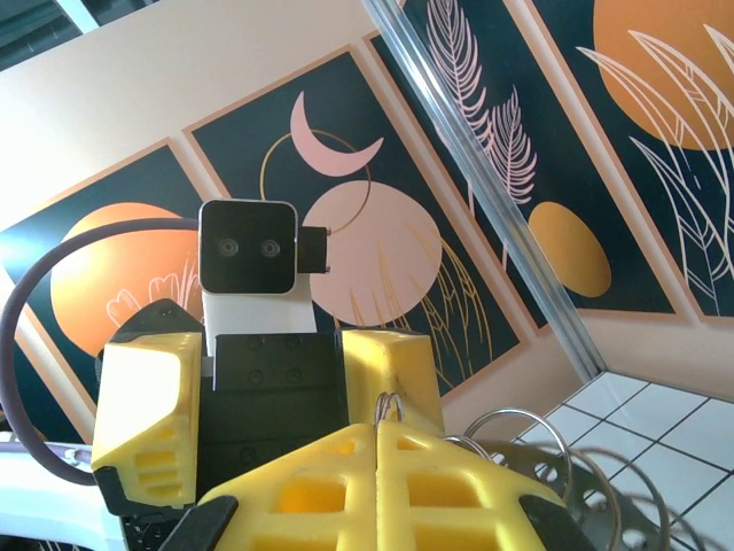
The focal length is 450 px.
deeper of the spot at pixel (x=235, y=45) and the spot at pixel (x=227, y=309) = the spot at pixel (x=235, y=45)
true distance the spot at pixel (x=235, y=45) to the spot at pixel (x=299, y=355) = 73 centimeters
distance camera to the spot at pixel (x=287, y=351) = 19 centimeters
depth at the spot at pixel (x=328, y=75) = 78 centimeters
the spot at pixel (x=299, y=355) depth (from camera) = 19 centimeters
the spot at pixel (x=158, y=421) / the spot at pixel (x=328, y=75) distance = 78 centimeters
